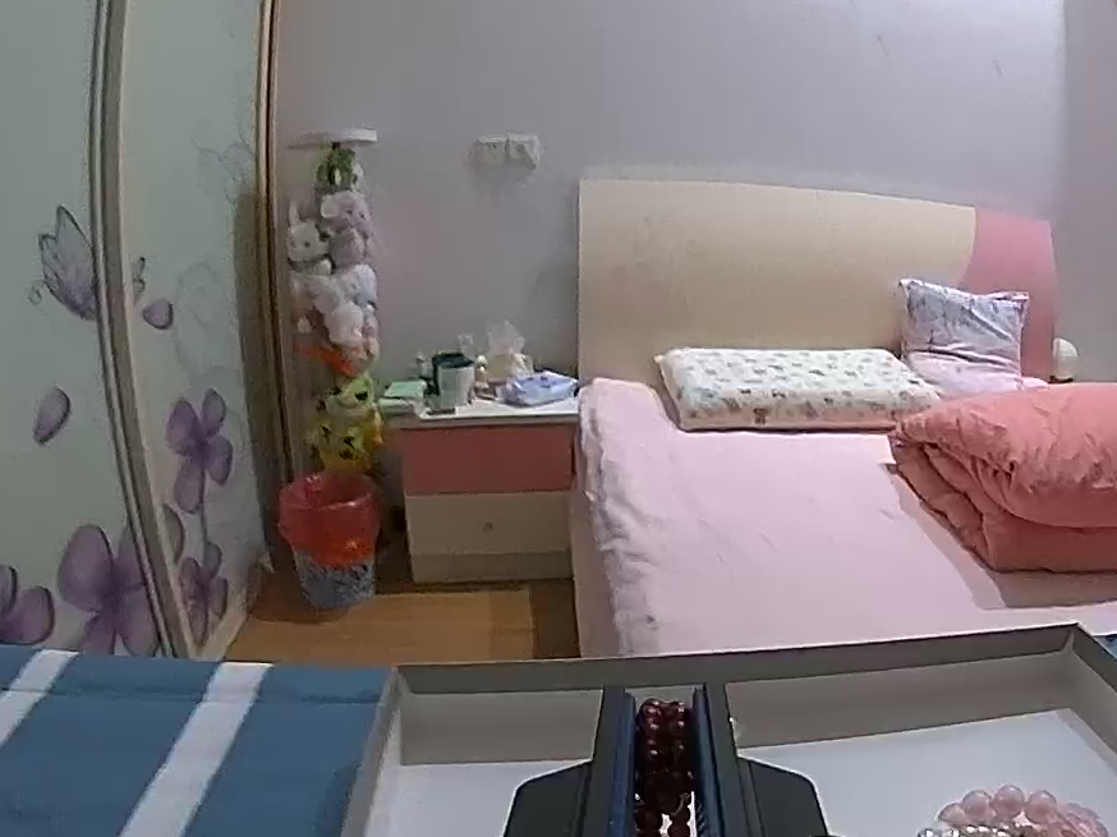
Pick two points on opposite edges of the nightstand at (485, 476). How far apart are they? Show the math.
Physical span ≈ 46.4 cm
Opposite edges: (483, 400), (488, 580)
Span in the image = √((488 - 483)² + (580 - 400)²) = 180 px
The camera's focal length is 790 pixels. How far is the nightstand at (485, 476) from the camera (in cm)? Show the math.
Distance = focal length · physical span / span in the image = 790 · 46.4 / 180 = 203.6 cm
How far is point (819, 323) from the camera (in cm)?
216.1
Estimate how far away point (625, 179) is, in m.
2.015
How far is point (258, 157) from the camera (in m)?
1.775
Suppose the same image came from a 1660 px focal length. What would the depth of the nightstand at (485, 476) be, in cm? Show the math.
Distance = focal length · physical span / span in the image = 1660 · 46.4 / 180 = 427.9 cm
